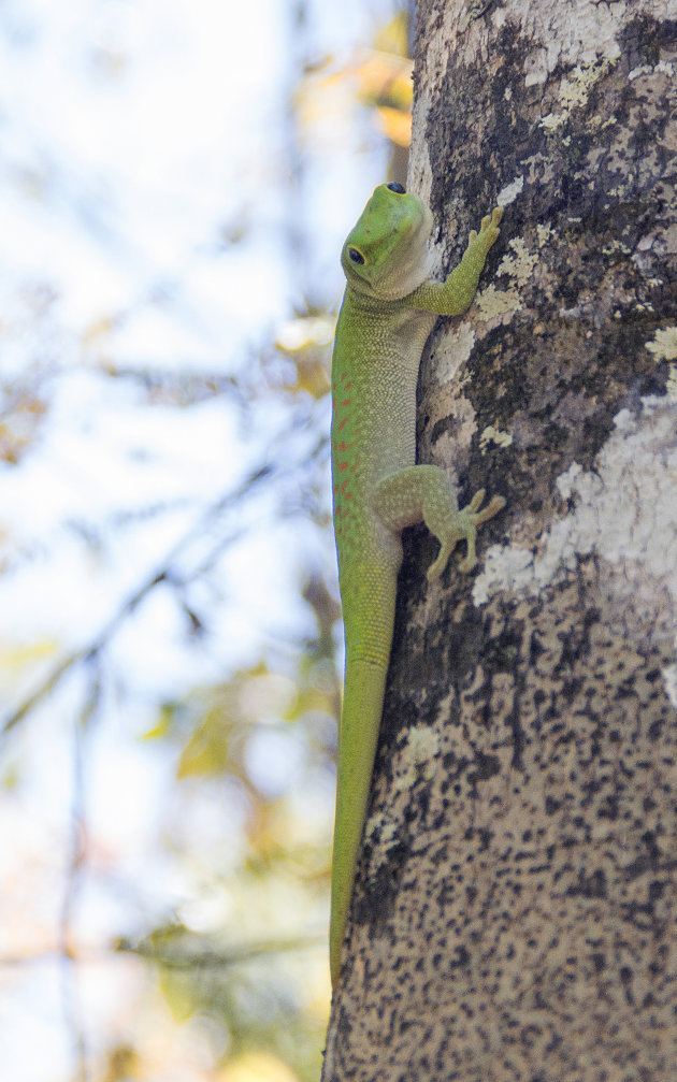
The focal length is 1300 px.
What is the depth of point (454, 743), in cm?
11.1
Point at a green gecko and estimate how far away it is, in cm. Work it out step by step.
Location: (384, 476)
Opposite edges: (335, 984), (411, 195)
Size in pixels = sqrt((411 - 335)**2 + (984 - 195)**2) = 793 px
Real size ~ 9.5 cm
Depth = focal length * real size / size in pixels = 1300 * 9.5 / 793 = 15.6 cm
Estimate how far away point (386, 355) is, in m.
0.166
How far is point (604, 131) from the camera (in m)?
0.127
